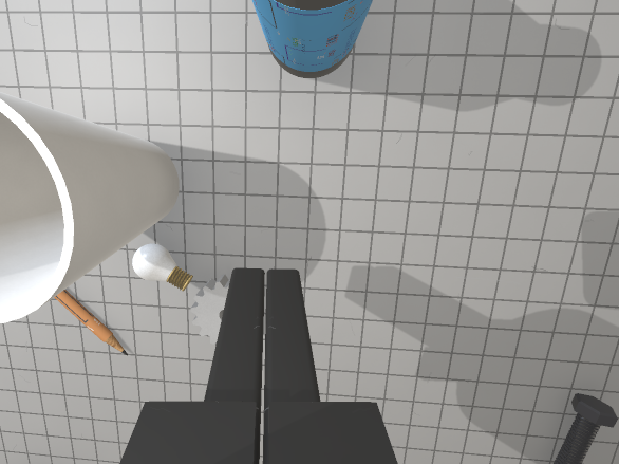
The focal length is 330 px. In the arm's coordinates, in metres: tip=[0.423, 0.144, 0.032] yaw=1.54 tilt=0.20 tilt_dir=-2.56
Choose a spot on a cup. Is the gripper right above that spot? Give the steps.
Cup: pixel (23, 203)
Where the gripper would land: (280, 244)
Gap right in the image ≈ -0.119 m
Gap up in the image ≈ 0.027 m
Image right, in the arm's axes = (cos(yaw), sin(yaw)) = (cos(1.54), sin(1.54)) = (0.031, 1.000)
Image up, in the arm's axes = (-sin(yaw), cos(yaw)) = (-1.000, 0.031)
Move = gap right * image right + gap up * image up = -0.119 * (0.031, 1.000) + 0.027 * (-1.000, 0.031) = (-0.031, -0.118) m
Goal = tip + move = (0.423, 0.144) + (-0.031, -0.118) = (0.392, 0.026) m
Length of the move = sqrt((-0.031)^2 + (-0.118)^2) = 0.122 m
Lined up (within 0.02 m)? 0.122 >= 0.02, so no
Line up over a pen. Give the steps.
Pen: pixel (89, 319)
Where the gripper would land: (280, 244)
Gap right in the image ≈ -0.128 m
Gap up in the image ≈ -0.059 m
Image right, in the arm's axes = (cos(yaw), sin(yaw)) = (cos(1.54), sin(1.54)) = (0.031, 1.000)
Image up, in the arm's axes = (-sin(yaw), cos(yaw)) = (-1.000, 0.031)
Move = gap right * image right + gap up * image up = -0.128 * (0.031, 1.000) + (-0.059) * (-1.000, 0.031) = (0.055, -0.130) m
Goal = tip + move = (0.423, 0.144) + (0.055, -0.130) = (0.478, 0.014) m
Length of the move = sqrt(0.055^2 + (-0.130)^2) = 0.141 m
Lined up before the move (within 0.02 m)? 0.141 >= 0.02, so no
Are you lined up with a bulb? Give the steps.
Bulb: pixel (158, 266)
Where the gripper would land: (280, 244)
Gap right in the image ≈ -0.071 m
Gap up in the image ≈ -0.013 m
Image right, in the arm's axes = (cos(yaw), sin(yaw)) = (cos(1.54), sin(1.54)) = (0.031, 1.000)
Image up, in the arm's axes = (-sin(yaw), cos(yaw)) = (-1.000, 0.031)
Move = gap right * image right + gap up * image up = -0.071 * (0.031, 1.000) + (-0.013) * (-1.000, 0.031) = (0.011, -0.071) m
Goal = tip + move = (0.423, 0.144) + (0.011, -0.071) = (0.434, 0.073) m
Length of the move = sqrt(0.011^2 + (-0.071)^2) = 0.072 m
Lined up (within 0.02 m)? 0.072 >= 0.02, so no
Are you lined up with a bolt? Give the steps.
Bolt: pixel (579, 440)
Where the gripper would land: (280, 244)
Gap right in the image ≈ 0.198 m
Gap up in the image ≈ -0.115 m
Image right, in the arm's axes = (cos(yaw), sin(yaw)) = (cos(1.54), sin(1.54)) = (0.031, 1.000)
Image up, in the arm's axes = (-sin(yaw), cos(yaw)) = (-1.000, 0.031)
Move = gap right * image right + gap up * image up = 0.198 * (0.031, 1.000) + (-0.115) * (-1.000, 0.031) = (0.121, 0.194) m
Goal = tip + move = (0.423, 0.144) + (0.121, 0.194) = (0.544, 0.338) m
Length of the move = sqrt(0.121^2 + 0.194^2) = 0.229 m
Lined up (within 0.02 m)? 0.229 >= 0.02, so no
